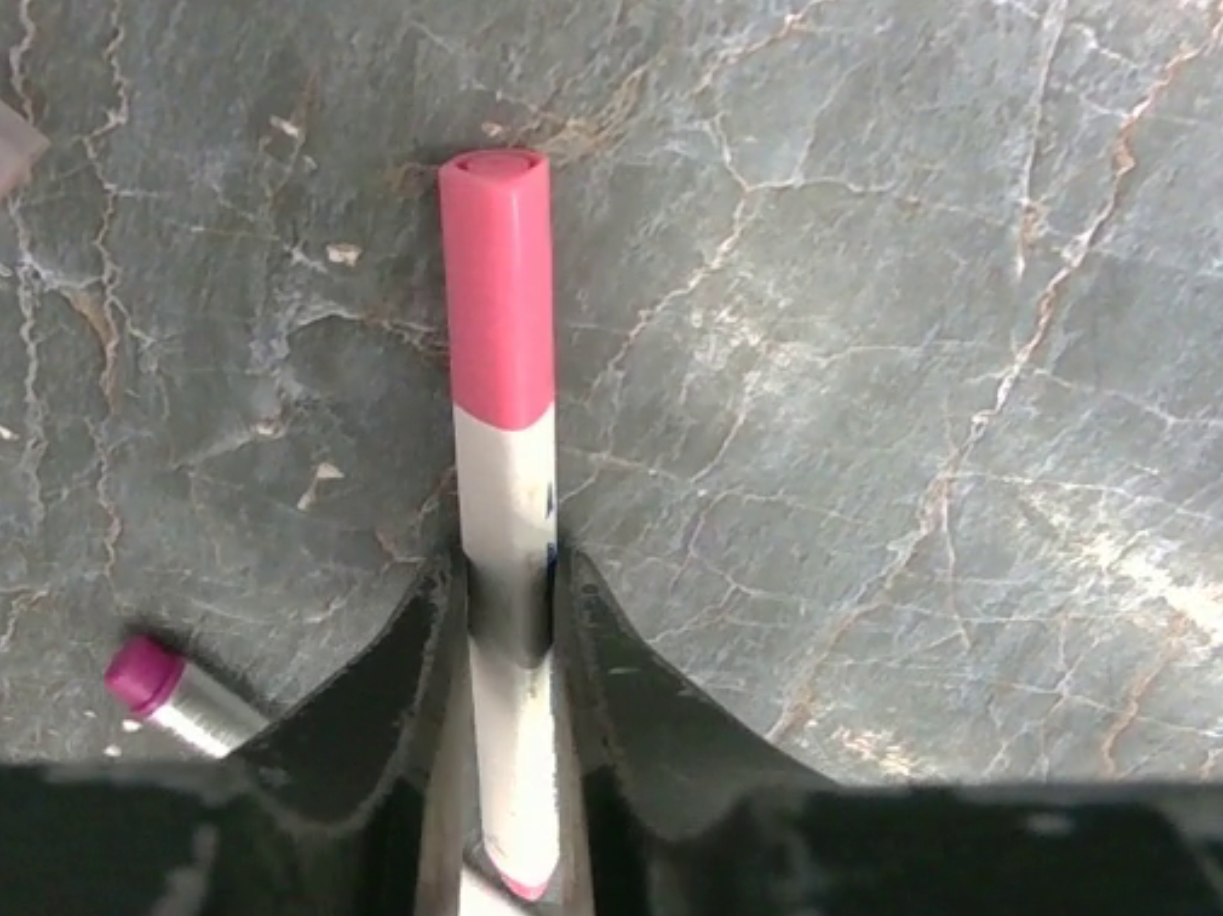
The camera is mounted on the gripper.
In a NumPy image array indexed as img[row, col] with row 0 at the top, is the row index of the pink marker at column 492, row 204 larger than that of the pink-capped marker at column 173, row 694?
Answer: no
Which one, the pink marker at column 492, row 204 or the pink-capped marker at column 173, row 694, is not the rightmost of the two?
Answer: the pink-capped marker
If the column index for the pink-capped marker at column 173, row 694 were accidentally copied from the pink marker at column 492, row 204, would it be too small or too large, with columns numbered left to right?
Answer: too large
